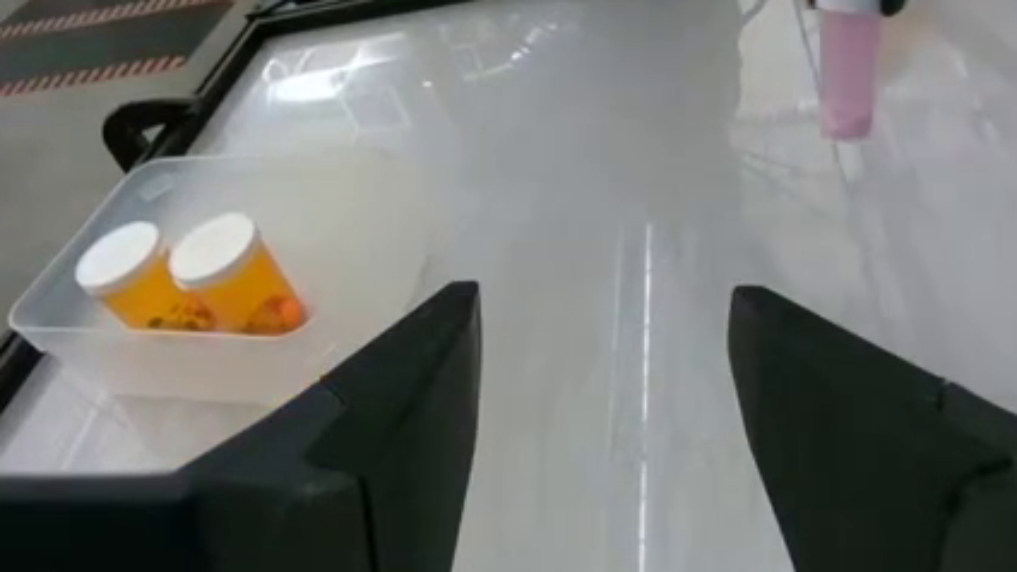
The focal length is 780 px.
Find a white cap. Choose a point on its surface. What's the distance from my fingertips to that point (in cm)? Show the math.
Where the fingertips would meet: pixel (610, 316), depth ≈ 11.0 cm
White cap: pixel (111, 265), depth ≈ 39.7 cm
Forward = object depth - fingertip depth = 39.7 - 11.0 = 28.7 cm
Right of the fingertips ≈ -22.9 cm
Down from the fingertips ≈ 2.4 cm
Straight-line distance = √(forward² + right² + down²) = √(28.7² + (-22.9)² + 2.4²) = 36.8 cm
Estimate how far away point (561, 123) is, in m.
0.509
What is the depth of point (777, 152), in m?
0.437
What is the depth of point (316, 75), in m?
0.643
